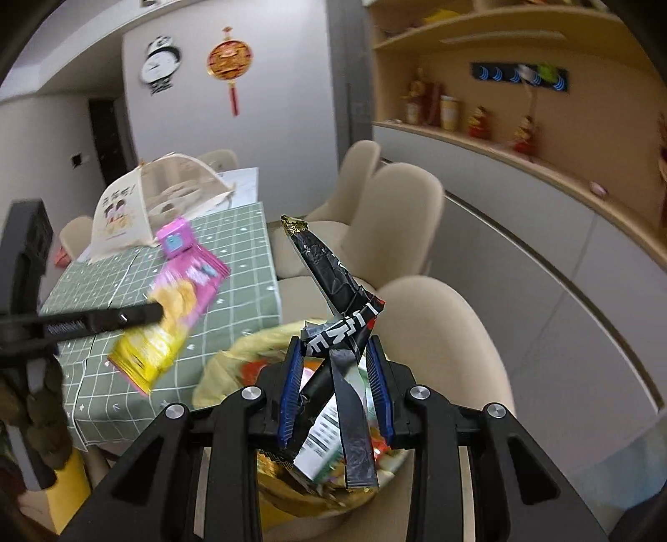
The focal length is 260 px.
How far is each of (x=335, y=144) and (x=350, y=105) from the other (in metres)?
0.578

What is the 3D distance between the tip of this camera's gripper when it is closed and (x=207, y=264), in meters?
0.144

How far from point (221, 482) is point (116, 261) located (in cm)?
88.7

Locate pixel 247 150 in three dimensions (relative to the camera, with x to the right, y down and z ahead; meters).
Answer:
(-0.732, -1.102, 1.901)

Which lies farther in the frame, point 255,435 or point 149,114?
point 149,114

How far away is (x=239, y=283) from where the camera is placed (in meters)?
0.474

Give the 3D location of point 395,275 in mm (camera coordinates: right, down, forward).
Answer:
(174, -14, 713)

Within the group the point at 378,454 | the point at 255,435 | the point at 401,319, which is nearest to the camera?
the point at 255,435

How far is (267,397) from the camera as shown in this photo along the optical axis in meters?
0.079

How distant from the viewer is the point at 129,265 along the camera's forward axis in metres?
0.569

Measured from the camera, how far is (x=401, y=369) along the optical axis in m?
0.094

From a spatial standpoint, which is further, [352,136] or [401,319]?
[352,136]

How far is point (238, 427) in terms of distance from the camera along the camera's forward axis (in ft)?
0.202

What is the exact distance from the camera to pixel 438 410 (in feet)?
0.220

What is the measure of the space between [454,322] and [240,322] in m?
0.311

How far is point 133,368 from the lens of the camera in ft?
0.470

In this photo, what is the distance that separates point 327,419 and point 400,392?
20.7 centimetres

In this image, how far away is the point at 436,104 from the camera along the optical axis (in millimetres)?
1013

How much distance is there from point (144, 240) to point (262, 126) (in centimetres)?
163.6

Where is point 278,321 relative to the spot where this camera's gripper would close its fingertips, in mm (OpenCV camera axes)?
(-91, 30, 280)

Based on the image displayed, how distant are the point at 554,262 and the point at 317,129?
6.716 feet

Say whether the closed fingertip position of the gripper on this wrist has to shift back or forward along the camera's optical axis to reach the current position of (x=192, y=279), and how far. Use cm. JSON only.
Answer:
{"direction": "forward", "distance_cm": 6.6}

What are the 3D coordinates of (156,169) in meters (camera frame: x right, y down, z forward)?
(-0.754, -0.473, 0.833)

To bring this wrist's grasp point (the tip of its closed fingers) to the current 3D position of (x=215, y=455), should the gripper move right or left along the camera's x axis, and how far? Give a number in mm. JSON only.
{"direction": "left", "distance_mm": 32}

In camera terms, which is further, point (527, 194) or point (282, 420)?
point (527, 194)

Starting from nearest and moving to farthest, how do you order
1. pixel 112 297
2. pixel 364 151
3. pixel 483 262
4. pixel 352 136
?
1. pixel 112 297
2. pixel 483 262
3. pixel 364 151
4. pixel 352 136

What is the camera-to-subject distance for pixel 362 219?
867mm
